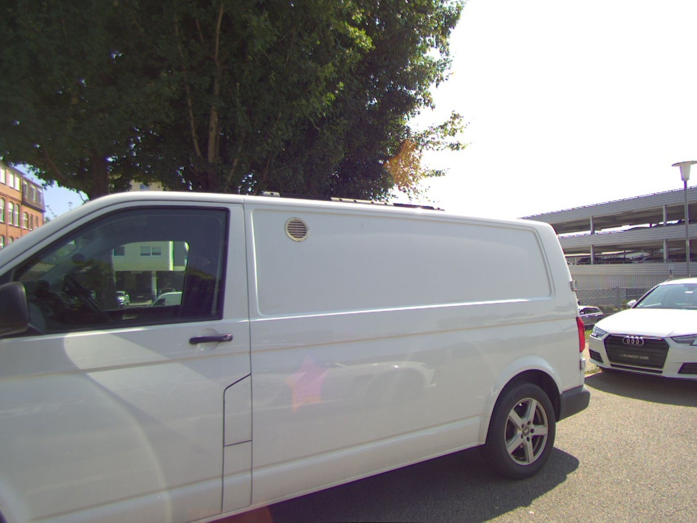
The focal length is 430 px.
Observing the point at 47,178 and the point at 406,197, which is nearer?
the point at 47,178

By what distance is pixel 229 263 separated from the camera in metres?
2.39

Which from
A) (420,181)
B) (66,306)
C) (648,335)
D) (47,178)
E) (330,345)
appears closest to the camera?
(66,306)

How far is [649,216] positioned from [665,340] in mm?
50555

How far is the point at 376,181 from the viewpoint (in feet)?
24.9

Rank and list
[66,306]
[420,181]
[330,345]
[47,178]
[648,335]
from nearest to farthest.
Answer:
1. [66,306]
2. [330,345]
3. [648,335]
4. [47,178]
5. [420,181]

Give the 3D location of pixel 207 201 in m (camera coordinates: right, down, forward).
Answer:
(-1.93, -0.80, 6.06)

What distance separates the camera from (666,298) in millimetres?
7363

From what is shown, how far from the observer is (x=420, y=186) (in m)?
7.62

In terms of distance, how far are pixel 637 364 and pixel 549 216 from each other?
5003cm

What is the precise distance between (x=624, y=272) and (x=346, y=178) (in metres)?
43.0

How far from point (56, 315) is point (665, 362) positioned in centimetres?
626

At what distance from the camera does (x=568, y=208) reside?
4780cm

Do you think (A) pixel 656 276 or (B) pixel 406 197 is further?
(A) pixel 656 276

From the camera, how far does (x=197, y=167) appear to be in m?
6.11

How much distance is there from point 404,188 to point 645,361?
4912 mm

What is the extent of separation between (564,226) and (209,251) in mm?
60002

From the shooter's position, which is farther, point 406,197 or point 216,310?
point 406,197

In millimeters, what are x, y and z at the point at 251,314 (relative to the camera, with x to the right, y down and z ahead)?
(-522, 274, 2353)

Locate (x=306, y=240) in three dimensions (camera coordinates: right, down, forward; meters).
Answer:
(-0.25, -0.12, 2.62)

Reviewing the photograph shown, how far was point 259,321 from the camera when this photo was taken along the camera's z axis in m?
2.36

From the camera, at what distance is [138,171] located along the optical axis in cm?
650

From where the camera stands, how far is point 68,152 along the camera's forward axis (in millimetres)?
4886
